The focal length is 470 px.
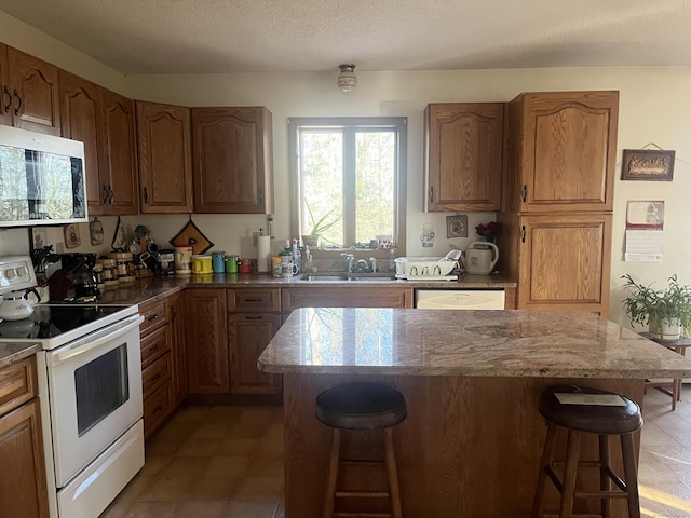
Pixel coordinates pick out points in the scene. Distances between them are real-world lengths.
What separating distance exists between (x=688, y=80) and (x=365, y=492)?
3.84m

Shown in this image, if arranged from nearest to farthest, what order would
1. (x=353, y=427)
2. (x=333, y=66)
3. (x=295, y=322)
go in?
(x=353, y=427) → (x=295, y=322) → (x=333, y=66)

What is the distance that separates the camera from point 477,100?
3654mm

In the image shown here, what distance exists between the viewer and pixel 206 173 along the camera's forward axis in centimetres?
351

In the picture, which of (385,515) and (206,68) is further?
(206,68)

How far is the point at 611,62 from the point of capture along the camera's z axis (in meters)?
3.48

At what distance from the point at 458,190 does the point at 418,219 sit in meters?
0.47

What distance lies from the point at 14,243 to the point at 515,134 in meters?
3.15

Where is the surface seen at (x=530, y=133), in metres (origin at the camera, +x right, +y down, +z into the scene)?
(1.22, -0.83, 3.09)

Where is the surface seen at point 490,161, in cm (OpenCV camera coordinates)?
(105, -71, 340)

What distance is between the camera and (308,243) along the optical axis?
385cm

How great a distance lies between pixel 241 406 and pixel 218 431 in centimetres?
38

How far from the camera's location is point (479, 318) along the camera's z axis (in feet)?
7.14

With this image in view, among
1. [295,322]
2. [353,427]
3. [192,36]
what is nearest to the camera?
[353,427]

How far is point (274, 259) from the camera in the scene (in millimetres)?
3594

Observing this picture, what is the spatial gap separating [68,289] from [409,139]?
2.60 metres

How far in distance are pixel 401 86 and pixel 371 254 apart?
4.39ft

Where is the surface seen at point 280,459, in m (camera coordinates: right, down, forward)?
(-0.37, 1.14, 2.68)

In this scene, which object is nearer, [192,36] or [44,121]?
[44,121]

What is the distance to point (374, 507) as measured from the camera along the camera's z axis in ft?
6.14

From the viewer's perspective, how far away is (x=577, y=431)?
5.15 ft

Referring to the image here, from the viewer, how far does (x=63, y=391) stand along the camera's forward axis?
190 cm

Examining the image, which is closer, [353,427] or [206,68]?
[353,427]
